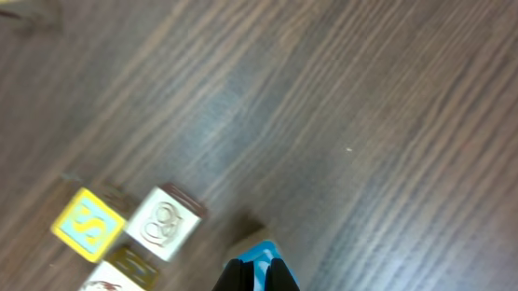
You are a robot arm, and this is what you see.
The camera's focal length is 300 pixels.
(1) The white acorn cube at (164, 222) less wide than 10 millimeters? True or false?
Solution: False
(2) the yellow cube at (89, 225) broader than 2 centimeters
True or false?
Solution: True
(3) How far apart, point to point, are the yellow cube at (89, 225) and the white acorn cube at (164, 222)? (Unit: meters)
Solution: 0.040 meters
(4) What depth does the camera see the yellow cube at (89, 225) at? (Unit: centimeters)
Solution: 16.0 centimeters
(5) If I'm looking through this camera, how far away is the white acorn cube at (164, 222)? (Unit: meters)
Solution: 0.161 meters
